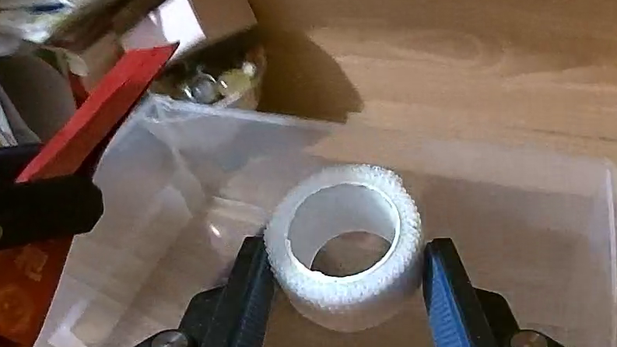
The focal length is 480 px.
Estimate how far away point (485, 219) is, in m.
0.243
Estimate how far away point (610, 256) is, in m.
0.162
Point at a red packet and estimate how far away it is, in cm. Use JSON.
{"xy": [8, 293], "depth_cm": 12.0}
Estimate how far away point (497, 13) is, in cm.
29.4
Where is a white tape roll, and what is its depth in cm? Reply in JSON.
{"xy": [341, 199], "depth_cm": 12.8}
